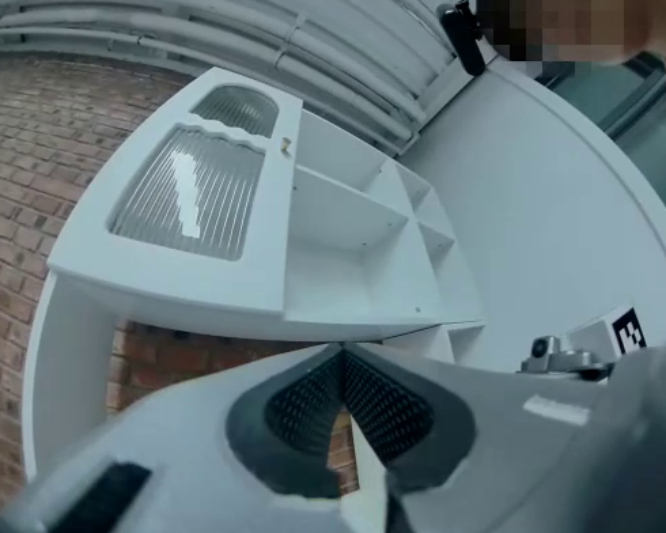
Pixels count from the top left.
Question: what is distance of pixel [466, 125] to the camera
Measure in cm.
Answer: roughly 104.0cm

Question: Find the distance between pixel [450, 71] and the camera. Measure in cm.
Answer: roughly 97.9cm

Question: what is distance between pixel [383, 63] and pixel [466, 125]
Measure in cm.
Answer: roughly 73.7cm

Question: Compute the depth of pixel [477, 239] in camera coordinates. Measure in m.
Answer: roughly 0.968m

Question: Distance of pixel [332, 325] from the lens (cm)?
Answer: roughly 32.8cm

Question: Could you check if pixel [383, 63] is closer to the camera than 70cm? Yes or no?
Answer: no

